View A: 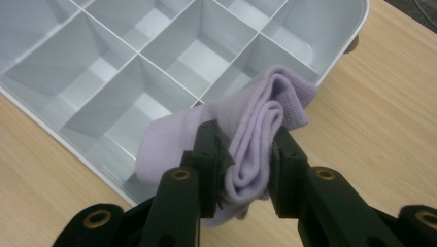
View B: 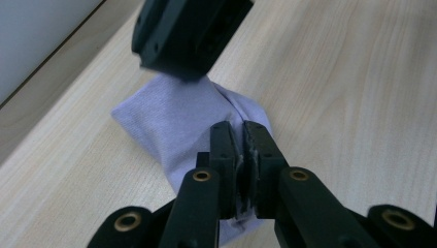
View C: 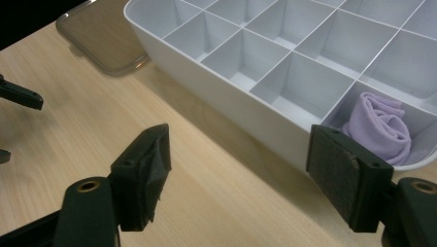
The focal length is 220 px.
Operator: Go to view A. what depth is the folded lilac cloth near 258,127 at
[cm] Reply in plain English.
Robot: 8.2 centimeters or so.
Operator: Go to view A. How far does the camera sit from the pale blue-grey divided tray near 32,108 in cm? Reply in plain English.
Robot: 14.5 centimeters from the camera.
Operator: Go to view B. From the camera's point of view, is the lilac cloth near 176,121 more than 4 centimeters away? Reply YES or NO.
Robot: YES
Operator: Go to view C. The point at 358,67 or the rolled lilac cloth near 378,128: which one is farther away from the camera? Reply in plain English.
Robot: The point at 358,67, I'd say.
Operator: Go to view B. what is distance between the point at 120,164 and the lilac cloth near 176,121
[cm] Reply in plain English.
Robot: ~6.1 centimeters
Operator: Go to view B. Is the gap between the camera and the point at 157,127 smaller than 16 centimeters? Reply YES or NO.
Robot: YES
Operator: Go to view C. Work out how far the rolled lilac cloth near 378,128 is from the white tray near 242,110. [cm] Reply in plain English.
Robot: Around 9.9 centimeters.
